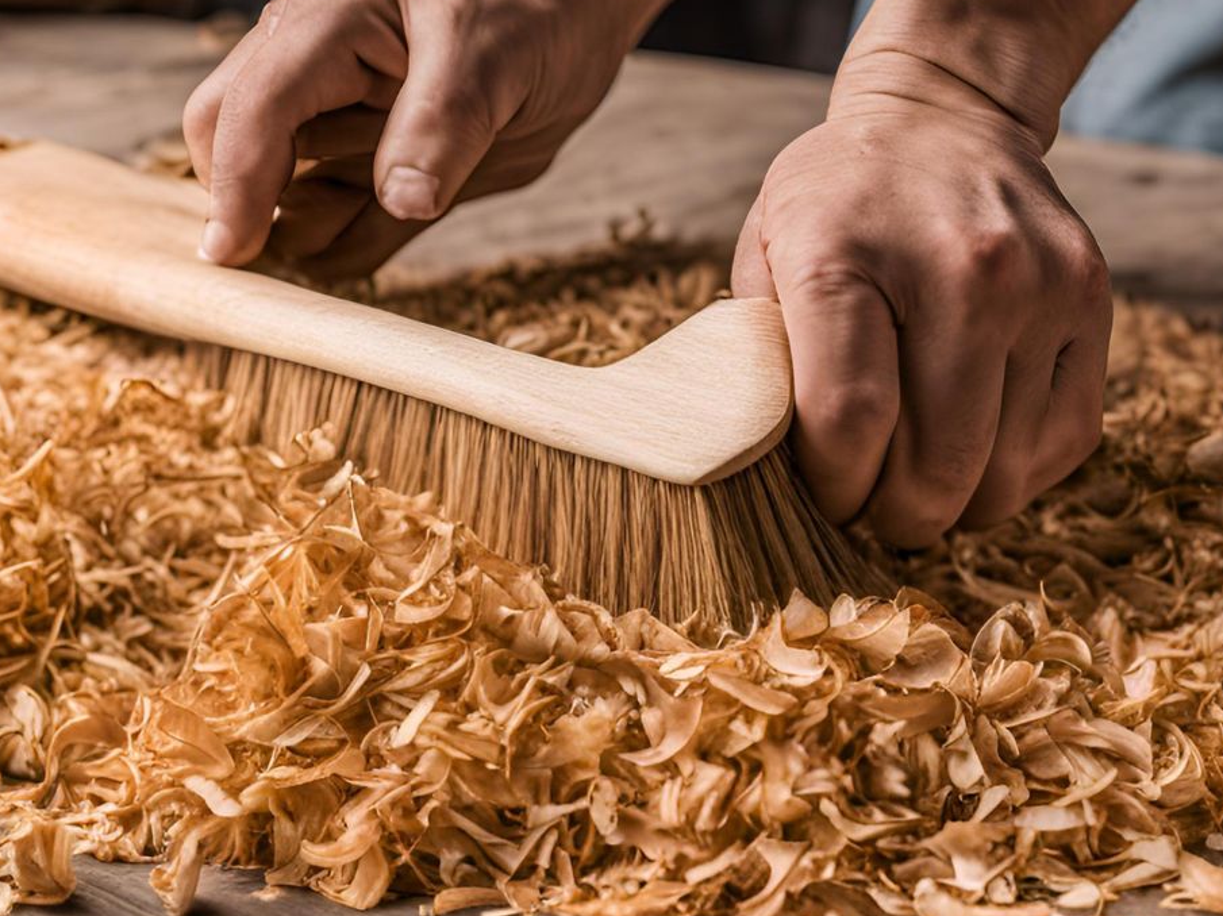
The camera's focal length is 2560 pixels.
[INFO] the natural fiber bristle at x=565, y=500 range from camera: 68cm
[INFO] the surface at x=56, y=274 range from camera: 80cm
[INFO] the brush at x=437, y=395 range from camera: 68cm
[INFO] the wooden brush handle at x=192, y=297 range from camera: 76cm
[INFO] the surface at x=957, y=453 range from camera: 69cm
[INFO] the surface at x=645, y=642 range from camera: 65cm
